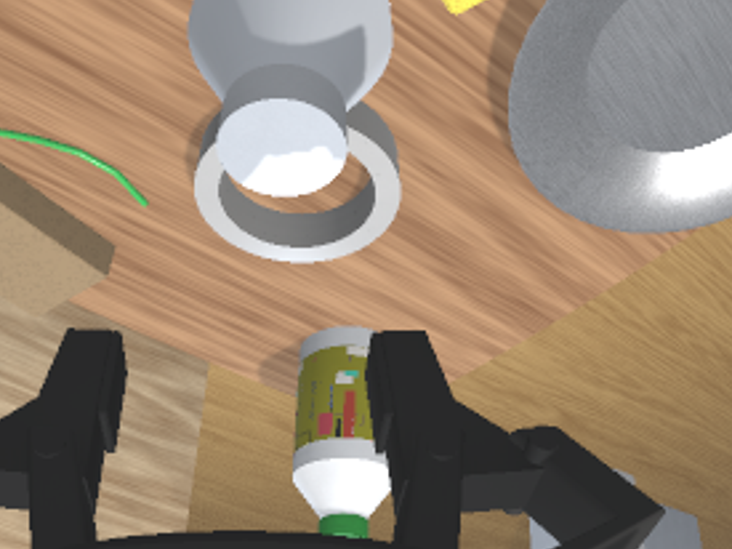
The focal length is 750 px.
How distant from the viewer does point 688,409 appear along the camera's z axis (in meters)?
1.951

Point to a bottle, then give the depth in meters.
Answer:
[291,11], 0.170 meters

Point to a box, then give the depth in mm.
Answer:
(14,238), 375 mm

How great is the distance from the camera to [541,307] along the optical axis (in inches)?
18.68

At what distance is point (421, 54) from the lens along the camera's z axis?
322mm

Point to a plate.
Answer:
(693, 65)

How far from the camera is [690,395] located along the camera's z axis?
1.891 meters

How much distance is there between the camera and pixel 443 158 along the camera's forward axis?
0.371m

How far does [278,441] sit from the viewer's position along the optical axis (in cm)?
201.4

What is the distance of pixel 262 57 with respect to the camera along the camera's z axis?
0.550 feet

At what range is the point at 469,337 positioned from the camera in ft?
1.634
